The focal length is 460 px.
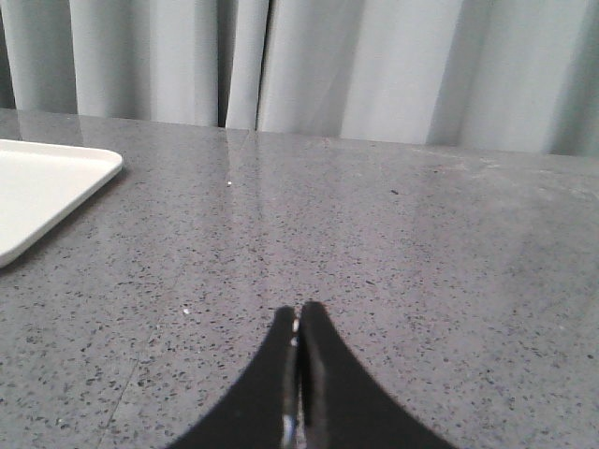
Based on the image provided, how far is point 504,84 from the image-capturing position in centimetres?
62.8

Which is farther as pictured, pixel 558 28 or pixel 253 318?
pixel 558 28

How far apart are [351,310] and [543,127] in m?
0.498

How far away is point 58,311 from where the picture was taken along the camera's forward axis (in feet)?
0.829

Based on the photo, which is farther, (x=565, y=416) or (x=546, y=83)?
(x=546, y=83)

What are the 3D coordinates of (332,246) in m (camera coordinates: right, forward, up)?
(0.027, 0.345, -0.025)

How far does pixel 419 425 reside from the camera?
65 millimetres

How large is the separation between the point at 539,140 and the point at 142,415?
0.623 m

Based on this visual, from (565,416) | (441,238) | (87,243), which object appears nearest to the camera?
(565,416)

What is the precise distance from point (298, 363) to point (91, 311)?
0.668 ft

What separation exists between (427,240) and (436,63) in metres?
0.315

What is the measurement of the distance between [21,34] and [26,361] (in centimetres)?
53.7

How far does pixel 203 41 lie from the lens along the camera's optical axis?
0.582 metres

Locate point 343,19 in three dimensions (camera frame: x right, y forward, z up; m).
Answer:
(0.061, 0.599, 0.251)

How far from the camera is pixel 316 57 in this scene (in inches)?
23.79

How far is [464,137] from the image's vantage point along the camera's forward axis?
0.666 meters

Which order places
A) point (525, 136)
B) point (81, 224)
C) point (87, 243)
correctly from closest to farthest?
point (87, 243), point (81, 224), point (525, 136)

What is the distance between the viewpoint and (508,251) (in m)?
0.362

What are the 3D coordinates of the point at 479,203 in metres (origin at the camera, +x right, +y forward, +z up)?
(0.178, 0.449, 0.010)

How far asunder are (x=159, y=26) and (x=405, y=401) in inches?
21.54

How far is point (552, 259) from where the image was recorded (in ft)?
1.164

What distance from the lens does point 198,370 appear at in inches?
8.71

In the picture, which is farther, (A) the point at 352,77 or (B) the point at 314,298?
(A) the point at 352,77
